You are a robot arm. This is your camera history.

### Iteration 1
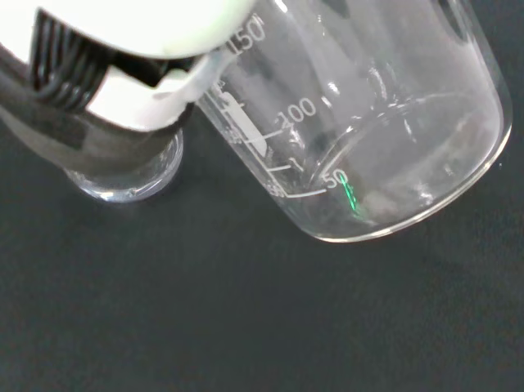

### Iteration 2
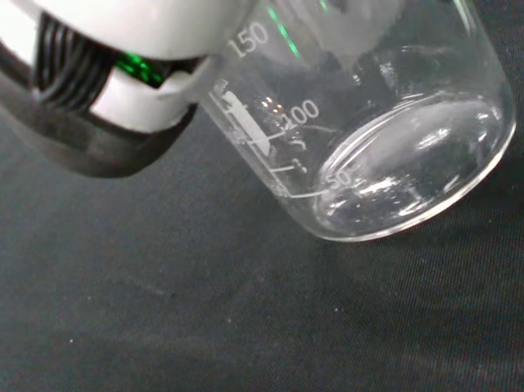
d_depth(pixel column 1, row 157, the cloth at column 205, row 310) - 185 mm.
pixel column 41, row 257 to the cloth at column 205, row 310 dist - 111 mm.
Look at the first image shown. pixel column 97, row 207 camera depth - 277 mm.
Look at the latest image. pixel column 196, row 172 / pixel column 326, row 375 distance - 115 mm.
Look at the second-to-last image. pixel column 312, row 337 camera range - 256 mm.
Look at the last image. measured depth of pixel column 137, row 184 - 234 mm.
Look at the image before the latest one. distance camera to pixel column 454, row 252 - 277 mm.
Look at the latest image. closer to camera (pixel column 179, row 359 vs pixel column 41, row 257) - Pixel column 179, row 359.
